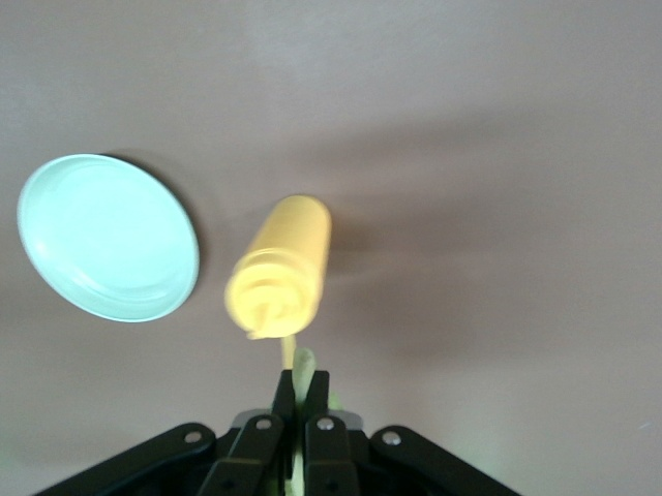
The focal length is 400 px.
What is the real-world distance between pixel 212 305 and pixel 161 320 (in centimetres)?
7.5

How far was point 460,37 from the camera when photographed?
34.8 cm

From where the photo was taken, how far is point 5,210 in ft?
1.508

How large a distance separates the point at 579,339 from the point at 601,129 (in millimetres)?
239

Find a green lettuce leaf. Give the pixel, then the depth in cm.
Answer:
(303, 370), 15.2 cm

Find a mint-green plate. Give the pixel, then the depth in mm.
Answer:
(110, 238), 456 mm

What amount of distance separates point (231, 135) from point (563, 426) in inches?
21.43

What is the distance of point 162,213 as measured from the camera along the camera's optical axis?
0.436m

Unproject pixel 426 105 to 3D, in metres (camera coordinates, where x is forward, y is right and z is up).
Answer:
(0.373, 0.087, 0.135)

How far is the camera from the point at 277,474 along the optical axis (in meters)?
0.115

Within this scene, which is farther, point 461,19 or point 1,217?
point 1,217

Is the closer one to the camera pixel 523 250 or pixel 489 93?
pixel 489 93

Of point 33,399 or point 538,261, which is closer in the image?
point 538,261

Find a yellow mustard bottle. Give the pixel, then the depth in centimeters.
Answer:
(279,275), 27.3 centimeters

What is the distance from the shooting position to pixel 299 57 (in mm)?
366

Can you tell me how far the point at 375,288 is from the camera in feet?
1.506

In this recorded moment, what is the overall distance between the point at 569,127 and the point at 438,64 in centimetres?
13.7

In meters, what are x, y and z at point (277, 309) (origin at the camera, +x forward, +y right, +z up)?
(0.277, -0.039, -0.041)

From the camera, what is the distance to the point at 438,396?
1.695 ft

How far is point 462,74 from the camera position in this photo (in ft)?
1.181
